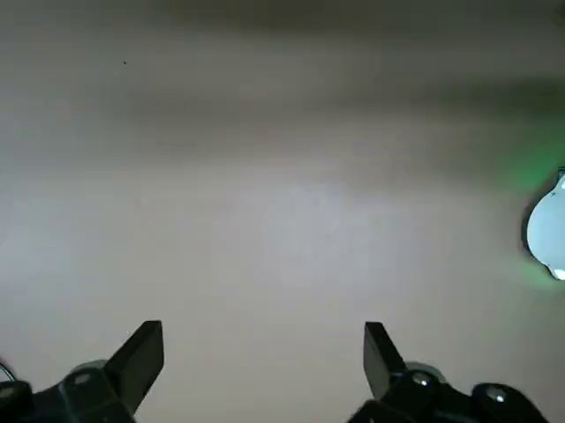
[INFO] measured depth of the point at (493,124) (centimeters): 55.7
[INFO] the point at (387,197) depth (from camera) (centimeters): 55.3
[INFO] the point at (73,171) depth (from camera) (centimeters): 48.7
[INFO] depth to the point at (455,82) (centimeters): 53.7
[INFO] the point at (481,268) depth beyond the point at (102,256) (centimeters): 8.6
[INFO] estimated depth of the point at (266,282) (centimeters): 55.0
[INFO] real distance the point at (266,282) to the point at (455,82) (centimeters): 43.7
